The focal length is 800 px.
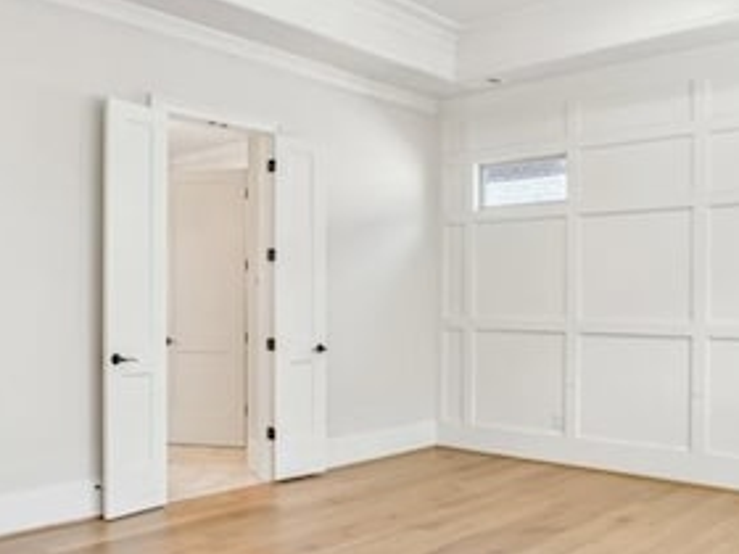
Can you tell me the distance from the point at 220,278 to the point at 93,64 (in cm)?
276

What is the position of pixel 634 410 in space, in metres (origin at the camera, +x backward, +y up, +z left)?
(-5.79, -0.97, -1.91)

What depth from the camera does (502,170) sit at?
669 centimetres

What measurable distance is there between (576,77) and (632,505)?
3.15 m

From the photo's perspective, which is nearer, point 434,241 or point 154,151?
point 154,151

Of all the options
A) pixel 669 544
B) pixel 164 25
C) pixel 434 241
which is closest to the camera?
pixel 669 544

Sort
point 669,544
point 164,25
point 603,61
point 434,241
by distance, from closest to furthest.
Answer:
1. point 669,544
2. point 164,25
3. point 603,61
4. point 434,241

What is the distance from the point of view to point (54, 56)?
4.44 m

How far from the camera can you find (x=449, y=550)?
405 centimetres

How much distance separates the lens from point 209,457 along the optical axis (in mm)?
6328

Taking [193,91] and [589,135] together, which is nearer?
[193,91]

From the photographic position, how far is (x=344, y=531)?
434 centimetres

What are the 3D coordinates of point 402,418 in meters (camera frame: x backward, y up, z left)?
(-6.62, -1.18, -0.27)

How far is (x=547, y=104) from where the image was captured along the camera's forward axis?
20.7ft

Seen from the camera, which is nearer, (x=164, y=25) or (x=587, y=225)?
(x=164, y=25)

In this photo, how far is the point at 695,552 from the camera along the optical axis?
401 centimetres

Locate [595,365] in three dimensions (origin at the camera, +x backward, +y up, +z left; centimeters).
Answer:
(-601, -67, -169)

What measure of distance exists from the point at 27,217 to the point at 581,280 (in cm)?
390

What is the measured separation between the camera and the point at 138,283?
4.70 metres

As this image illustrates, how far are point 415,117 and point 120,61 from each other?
278 cm

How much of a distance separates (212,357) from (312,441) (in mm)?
1661

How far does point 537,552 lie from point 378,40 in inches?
140

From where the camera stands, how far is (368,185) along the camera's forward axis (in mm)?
6377
